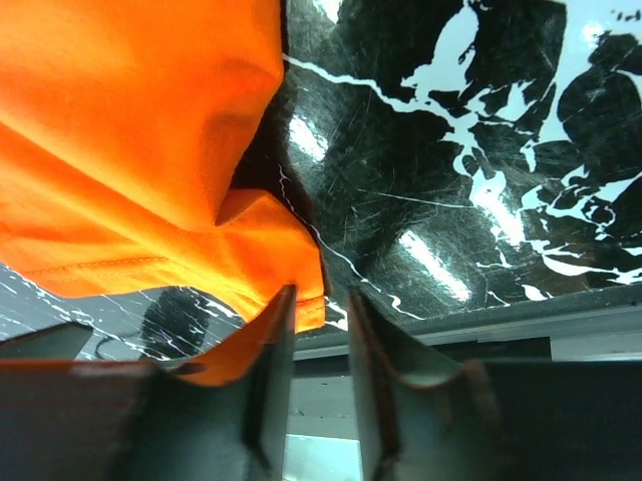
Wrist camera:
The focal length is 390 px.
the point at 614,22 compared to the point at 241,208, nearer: The point at 614,22.
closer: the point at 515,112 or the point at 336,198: The point at 515,112.
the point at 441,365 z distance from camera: 3.0 in.
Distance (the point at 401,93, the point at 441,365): 2.3 in.
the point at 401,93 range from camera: 3.4 in.
